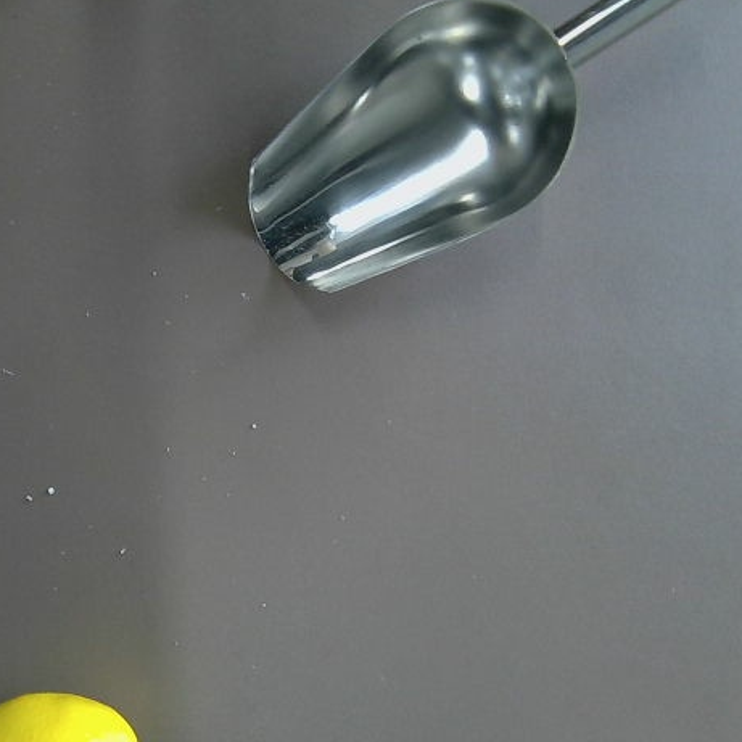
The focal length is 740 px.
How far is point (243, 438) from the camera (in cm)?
35.8
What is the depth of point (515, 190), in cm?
32.7
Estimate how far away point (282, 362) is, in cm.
35.8
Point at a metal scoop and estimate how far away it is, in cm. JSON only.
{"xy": [443, 131], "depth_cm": 32.6}
